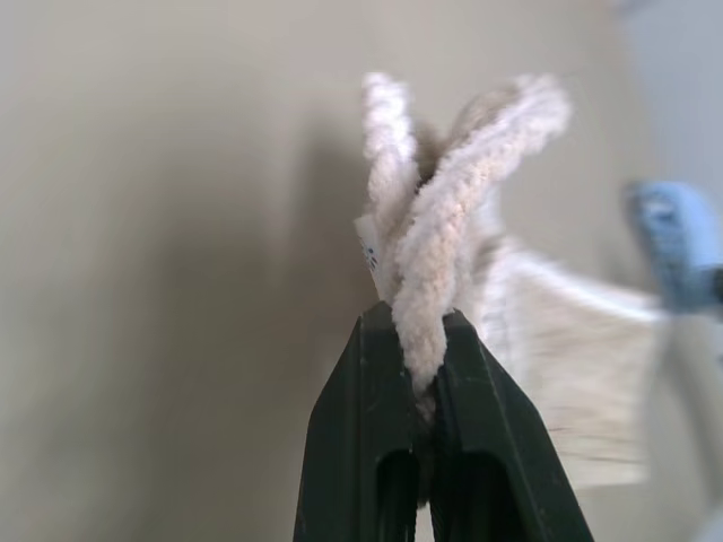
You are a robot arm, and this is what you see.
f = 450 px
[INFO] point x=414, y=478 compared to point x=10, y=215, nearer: point x=414, y=478
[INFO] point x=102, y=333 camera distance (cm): 11.2
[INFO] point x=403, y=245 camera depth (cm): 7.6
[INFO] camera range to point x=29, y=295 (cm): 10.4
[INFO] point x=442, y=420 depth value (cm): 6.4
